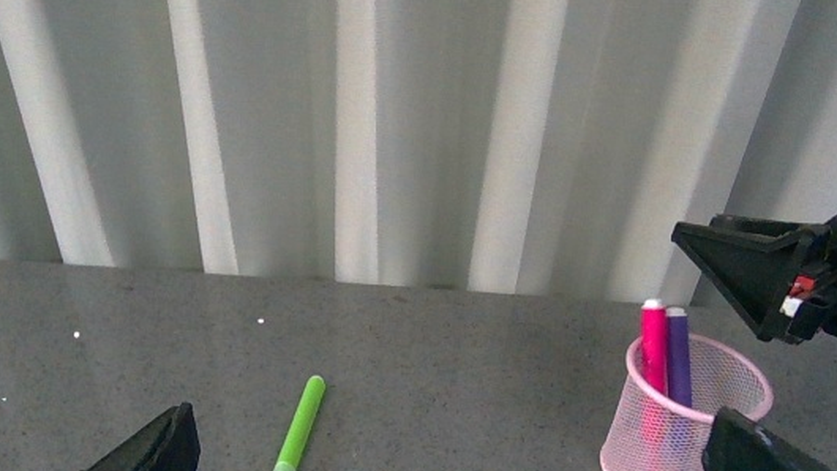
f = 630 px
Q1. What's the distance from my viewpoint to the pink pen?
A1. I'd say 41.8 cm.

Q2. Should you shift left or right to be lined up with the pink pen?
A2. Right for the pink pen.

